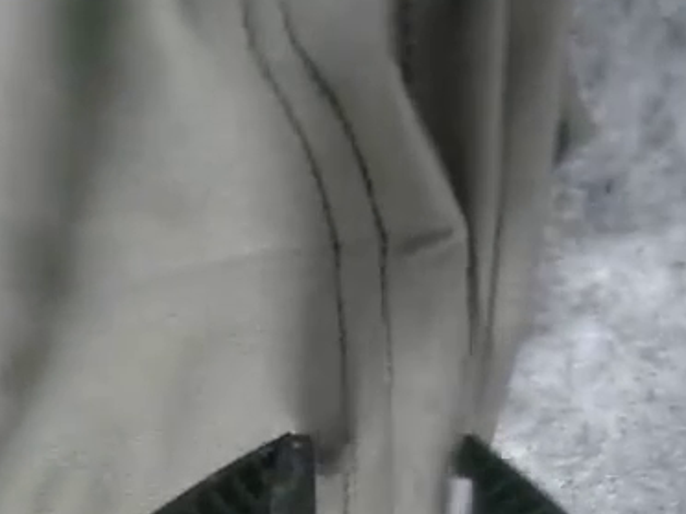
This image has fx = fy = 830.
Q1. Is point (674, 34) in excess of 30 centimetres from the lens?
A1. No.

Q2. Measure the straight-line distance from point (674, 34) to point (117, 56). A rough figure will do. Don't use digits.
A2. Eight centimetres.

Q3. Quick one: point (426, 37) or point (106, 378), which is farther out from the camera?
A3. Point (106, 378).

Q4. camera distance: point (533, 280) less than point (561, 78)?
A4. No.

Q5. Estimate, in the real 3D scene, the distance from point (533, 280) to point (426, 37). A rough figure will do. Don't use digits.
A5. Five centimetres.

Q6. How far does the camera sit from point (343, 242)? A rough figure will do. Don't use digits.
A6. Thirteen centimetres.

Q7. How far do you reckon point (106, 378) is from point (343, 242)? A rough figure will do. Don't use digits.
A7. Five centimetres.

Q8. How far back from the lens is point (117, 56)? A rough figure will do. Don't use digits.
A8. Twelve centimetres.

